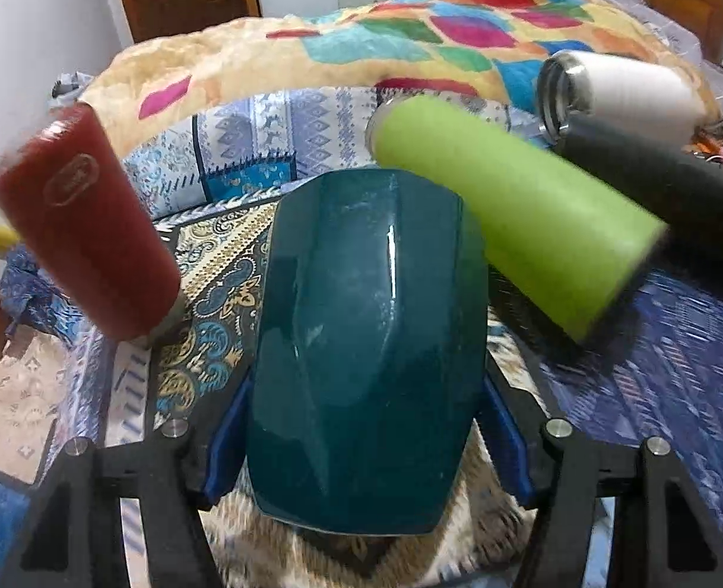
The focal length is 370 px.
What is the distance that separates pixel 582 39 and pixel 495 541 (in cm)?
90.5

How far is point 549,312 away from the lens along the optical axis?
0.139 metres

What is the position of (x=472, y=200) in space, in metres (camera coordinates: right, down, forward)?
(0.050, -0.042, 0.156)

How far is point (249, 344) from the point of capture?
0.568 feet

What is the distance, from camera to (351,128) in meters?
0.401

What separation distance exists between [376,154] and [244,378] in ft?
0.529

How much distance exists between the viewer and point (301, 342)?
3.18 inches

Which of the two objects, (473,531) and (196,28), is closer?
(473,531)

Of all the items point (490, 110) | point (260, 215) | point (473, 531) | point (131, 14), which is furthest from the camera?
point (131, 14)

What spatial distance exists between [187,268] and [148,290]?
6.4cm

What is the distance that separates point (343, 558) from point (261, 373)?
0.273ft

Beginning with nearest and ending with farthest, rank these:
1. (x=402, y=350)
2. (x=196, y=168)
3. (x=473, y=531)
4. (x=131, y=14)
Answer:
(x=402, y=350) → (x=473, y=531) → (x=196, y=168) → (x=131, y=14)

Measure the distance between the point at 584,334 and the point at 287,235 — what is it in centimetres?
11.4

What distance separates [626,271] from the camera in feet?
0.334

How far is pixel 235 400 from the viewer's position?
8.7 centimetres

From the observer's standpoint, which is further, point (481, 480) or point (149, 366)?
point (149, 366)

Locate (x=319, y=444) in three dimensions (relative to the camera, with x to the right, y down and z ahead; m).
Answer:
(-0.009, 0.033, 0.075)

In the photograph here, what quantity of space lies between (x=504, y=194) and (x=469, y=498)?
12.3cm

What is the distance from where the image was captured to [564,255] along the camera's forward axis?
4.79 inches

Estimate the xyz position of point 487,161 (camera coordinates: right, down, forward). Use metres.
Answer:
(0.057, -0.059, 0.151)

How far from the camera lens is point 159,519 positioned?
5.0 cm

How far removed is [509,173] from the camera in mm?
142

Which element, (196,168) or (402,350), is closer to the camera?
(402,350)
